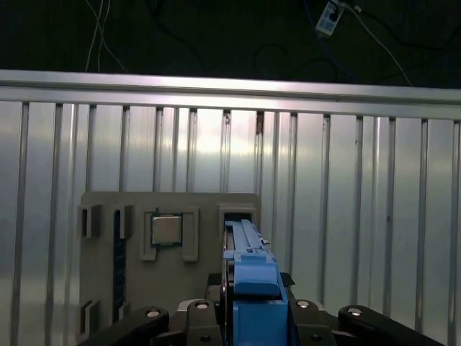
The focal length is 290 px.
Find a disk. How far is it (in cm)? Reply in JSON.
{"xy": [248, 277], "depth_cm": 12.1}
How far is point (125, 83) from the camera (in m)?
0.34
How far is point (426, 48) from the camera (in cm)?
121.0
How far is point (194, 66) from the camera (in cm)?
118.6
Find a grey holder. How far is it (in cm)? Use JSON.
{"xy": [101, 288], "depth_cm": 32.4}
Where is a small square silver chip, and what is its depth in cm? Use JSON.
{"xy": [167, 229], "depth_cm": 31.9}
